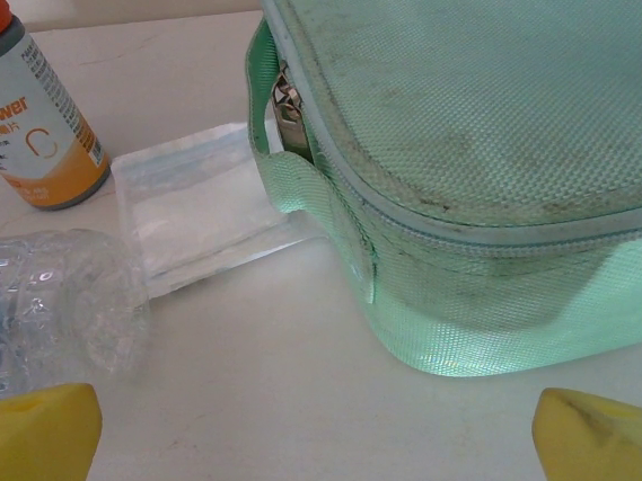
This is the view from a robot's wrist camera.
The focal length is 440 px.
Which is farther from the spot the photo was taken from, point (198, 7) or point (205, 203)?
Point (198, 7)

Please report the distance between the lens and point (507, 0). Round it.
16 centimeters

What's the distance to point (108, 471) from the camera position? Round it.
15 centimeters

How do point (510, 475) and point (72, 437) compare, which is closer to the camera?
Point (72, 437)

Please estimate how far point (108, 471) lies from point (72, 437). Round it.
9 centimeters

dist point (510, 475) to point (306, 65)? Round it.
15 centimeters

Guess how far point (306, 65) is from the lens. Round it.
14 centimeters

